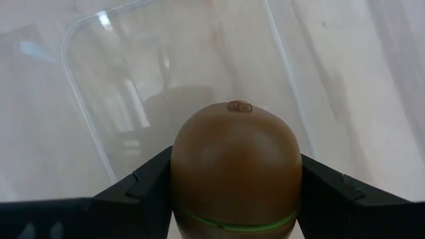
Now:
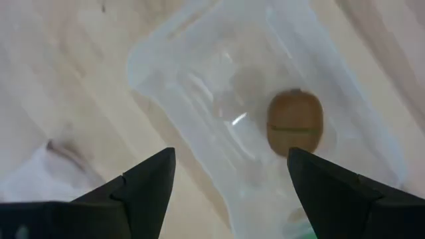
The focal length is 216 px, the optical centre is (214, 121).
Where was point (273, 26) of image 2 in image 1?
[270, 10]
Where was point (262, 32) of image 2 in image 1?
[250, 15]
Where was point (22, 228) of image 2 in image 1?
on the gripper
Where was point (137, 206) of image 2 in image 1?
on the gripper
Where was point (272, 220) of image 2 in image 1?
out of view
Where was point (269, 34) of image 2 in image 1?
[261, 21]
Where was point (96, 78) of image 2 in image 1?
out of view
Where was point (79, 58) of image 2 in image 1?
out of view
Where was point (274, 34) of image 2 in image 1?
[268, 24]
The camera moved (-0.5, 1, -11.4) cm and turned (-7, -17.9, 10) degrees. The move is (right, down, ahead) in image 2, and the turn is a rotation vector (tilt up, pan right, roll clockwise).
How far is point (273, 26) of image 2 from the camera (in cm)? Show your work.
Match in image 1: (270, 10)
Lens distortion: small
Corrected for the turn = (270, 10) rotated by (7, 17.9, -10) degrees = (331, -61)
Parallax in y = -61 − 26 = -87 px
Pixels from centre = -61 − 121 = -182 px
Depth = (focal length × move down − pixels from centre × move ahead) ÷ parallax = (216 × 1 − (-182) × (-11.4)) ÷ (-87) = (216 − 2074.8) ÷ (-87) = -1858.8 ÷ (-87) = 21.4 cm
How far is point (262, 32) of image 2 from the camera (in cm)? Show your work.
Match in image 1: (250, 15)
Lens distortion: small
Corrected for the turn = (250, 15) rotated by (7, 17.9, -10) degrees = (305, -45)
Parallax in y = -45 − 32 = -77 px
Pixels from centre = -45 − 121 = -166 px
Depth = (focal length × move down − pixels from centre × move ahead) ÷ parallax = (216 × 1 − (-166) × (-11.4)) ÷ (-77) = (216 − 1892.4) ÷ (-77) = -1676.4 ÷ (-77) = 21.8 cm
